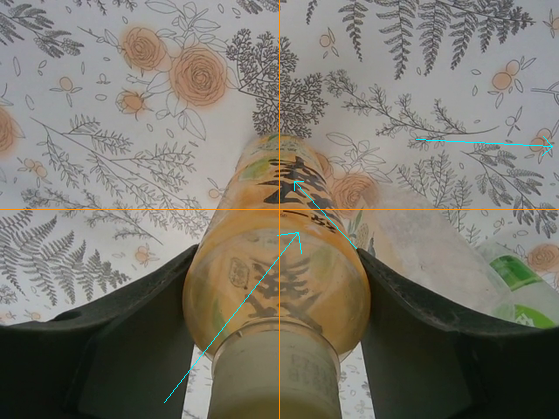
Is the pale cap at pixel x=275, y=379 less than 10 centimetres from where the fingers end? yes
